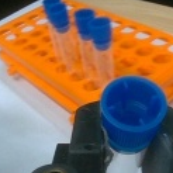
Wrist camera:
Is the blue screw cap at pixel (132, 118) further back in the scene than the point at (158, 14)? Write 1 for yes and 0 for no.
Answer:
0
Depth to the point at (73, 30), please. Roughly is fine.
Answer:
0.26 metres
So how far away from us is the point at (90, 85) in this picture? Roughly is fine.
Answer:
0.28 metres
Distance between the point at (147, 14) and the blue screw cap at pixel (132, 118) please
Roughly is fine.
Answer:
0.45 metres
